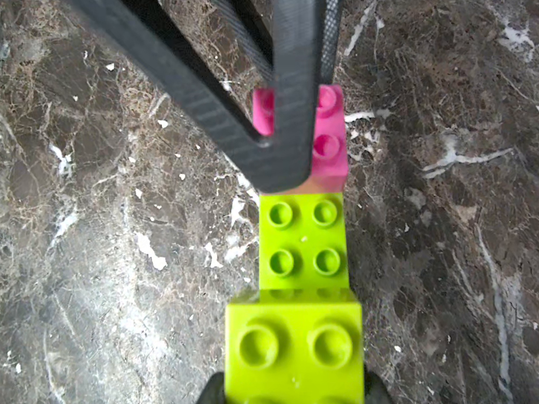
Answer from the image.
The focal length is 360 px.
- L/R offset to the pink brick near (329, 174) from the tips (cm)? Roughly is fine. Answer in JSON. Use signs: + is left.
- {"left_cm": -1}
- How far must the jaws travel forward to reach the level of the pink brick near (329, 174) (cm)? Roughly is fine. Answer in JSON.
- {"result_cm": 5}
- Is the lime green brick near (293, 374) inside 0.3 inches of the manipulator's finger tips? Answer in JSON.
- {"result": false}
